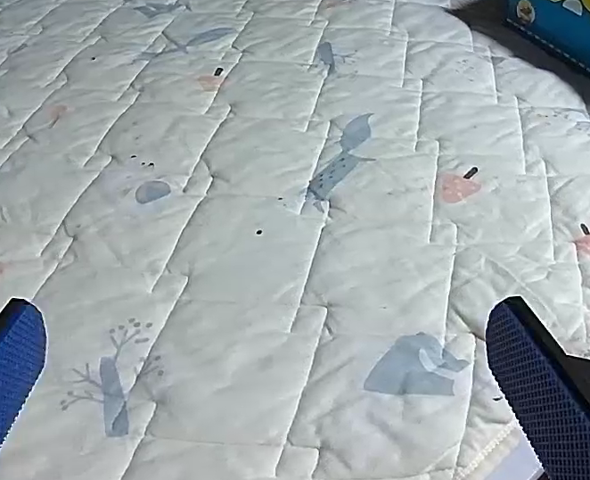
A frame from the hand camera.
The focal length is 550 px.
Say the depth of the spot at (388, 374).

25.3cm

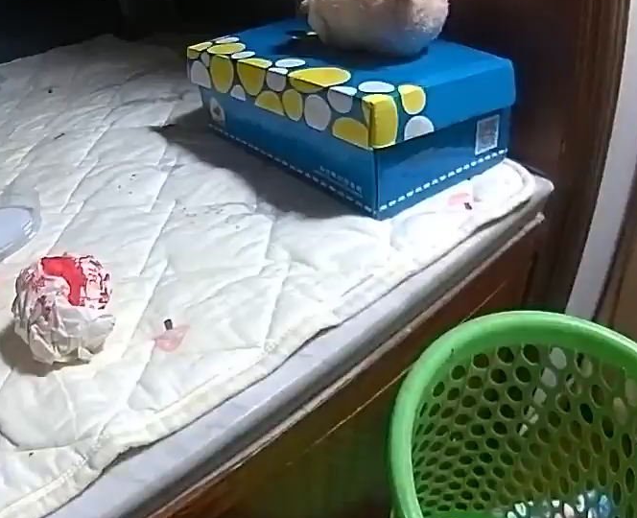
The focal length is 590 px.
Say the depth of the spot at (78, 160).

50.4cm

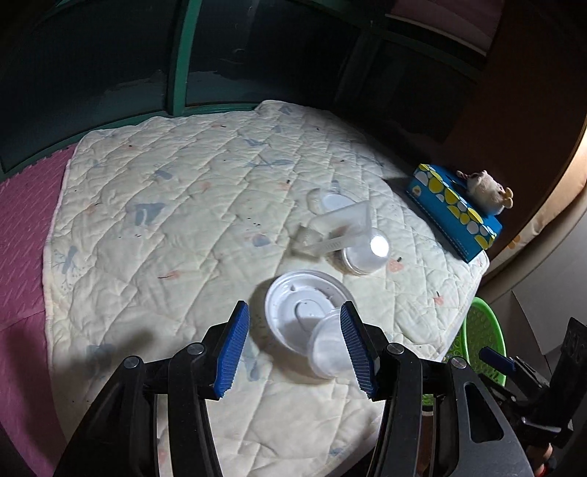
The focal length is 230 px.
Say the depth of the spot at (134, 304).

17.8cm

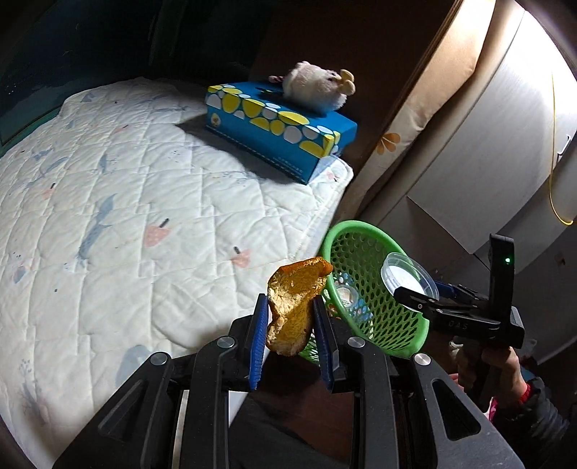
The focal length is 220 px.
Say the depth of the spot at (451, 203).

56.1cm

